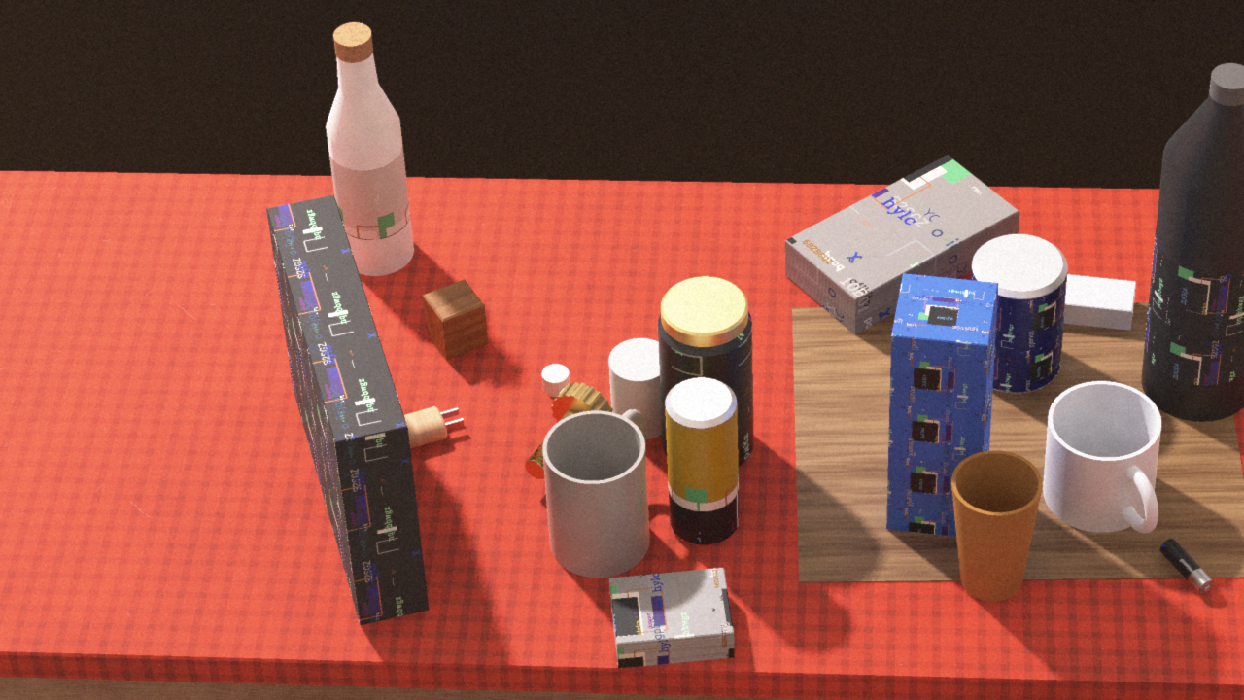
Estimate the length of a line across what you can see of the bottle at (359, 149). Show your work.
True size ≈ 5.8 cm
Edge pixels: (330, 153), (401, 145)
Size in pixels = √((401 - 330)² + (153 - 145)²) = 71 px
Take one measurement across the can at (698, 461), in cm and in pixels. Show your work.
True size ≈ 5.1 cm
Edge pixels: (668, 462), (737, 461)
Size in pixels = √((737 - 668)² + (462 - 461)²) = 69 px
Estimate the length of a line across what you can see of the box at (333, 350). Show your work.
True size ≈ 32.6 cm
Edge pixels: (292, 203), (408, 613)
Size in pixels = √((408 - 292)² + (613 - 203)²) = 426 px
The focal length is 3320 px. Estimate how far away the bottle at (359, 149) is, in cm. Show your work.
Depth = focal length × true size / size in pixels = 3320 × 5.8 / 71 = 271.2 cm
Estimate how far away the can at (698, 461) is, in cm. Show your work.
Depth = focal length × true size / size in pixels = 3320 × 5.1 / 69 = 245.4 cm
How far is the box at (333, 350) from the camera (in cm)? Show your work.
Depth = focal length × true size / size in pixels = 3320 × 32.6 / 426 = 254.1 cm
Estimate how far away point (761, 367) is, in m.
2.662
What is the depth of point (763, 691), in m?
2.442
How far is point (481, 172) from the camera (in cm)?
321.1
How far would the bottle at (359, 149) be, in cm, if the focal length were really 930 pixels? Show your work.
Depth = focal length × true size / size in pixels = 930 × 5.8 / 71 = 76.0 cm
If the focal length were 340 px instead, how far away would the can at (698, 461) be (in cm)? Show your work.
Depth = focal length × true size / size in pixels = 340 × 5.1 / 69 = 25.1 cm
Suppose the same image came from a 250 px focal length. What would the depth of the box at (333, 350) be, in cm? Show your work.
Depth = focal length × true size / size in pixels = 250 × 32.6 / 426 = 19.1 cm
